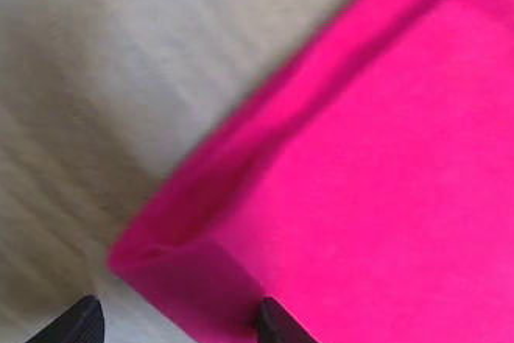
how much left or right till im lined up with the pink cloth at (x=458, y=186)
Right: 8 centimetres.
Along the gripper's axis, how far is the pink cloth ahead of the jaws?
4 centimetres.
